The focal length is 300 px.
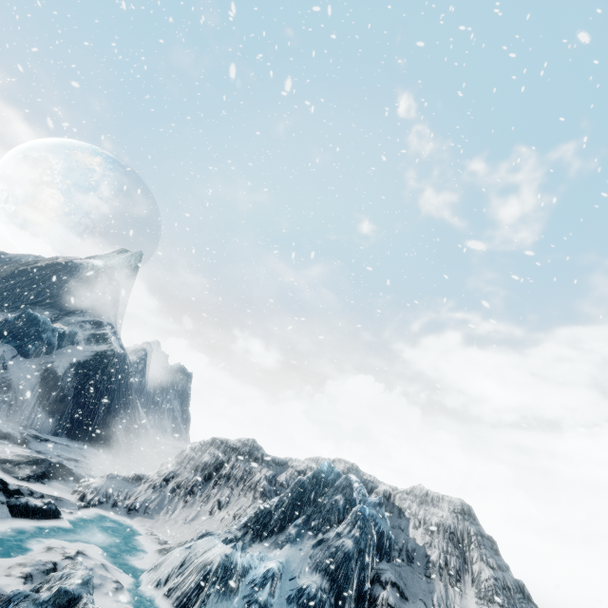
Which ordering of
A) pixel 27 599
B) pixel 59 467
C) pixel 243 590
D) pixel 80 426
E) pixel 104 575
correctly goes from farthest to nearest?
pixel 80 426 → pixel 59 467 → pixel 243 590 → pixel 104 575 → pixel 27 599

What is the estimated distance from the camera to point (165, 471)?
1738 cm

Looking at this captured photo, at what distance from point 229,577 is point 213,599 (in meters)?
0.66

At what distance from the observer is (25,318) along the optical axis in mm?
32875

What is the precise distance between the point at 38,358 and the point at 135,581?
32.7 m

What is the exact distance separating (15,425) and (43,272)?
32996 mm

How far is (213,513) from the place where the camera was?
15.6 m

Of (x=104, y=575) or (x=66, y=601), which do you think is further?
(x=104, y=575)

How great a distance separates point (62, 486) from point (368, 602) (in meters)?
14.7

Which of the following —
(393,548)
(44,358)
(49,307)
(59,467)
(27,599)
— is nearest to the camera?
(27,599)

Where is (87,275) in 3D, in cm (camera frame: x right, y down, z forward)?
(-3844, -498, 5406)

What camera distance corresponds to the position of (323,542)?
12477mm

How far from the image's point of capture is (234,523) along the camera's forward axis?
46.2ft

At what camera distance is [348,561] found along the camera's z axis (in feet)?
37.0

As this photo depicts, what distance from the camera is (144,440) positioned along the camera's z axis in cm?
3906

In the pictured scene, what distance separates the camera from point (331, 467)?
55.3 feet

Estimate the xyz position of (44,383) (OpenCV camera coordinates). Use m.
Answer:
(-25.79, 7.87, 30.17)

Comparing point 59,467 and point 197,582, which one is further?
point 59,467

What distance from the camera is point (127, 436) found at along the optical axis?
34938 millimetres

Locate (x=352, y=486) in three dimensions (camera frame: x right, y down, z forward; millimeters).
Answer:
(2508, 9376, 15586)

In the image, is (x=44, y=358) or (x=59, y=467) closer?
(x=59, y=467)

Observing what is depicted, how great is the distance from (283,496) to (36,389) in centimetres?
2875

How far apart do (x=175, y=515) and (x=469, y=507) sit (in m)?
14.6
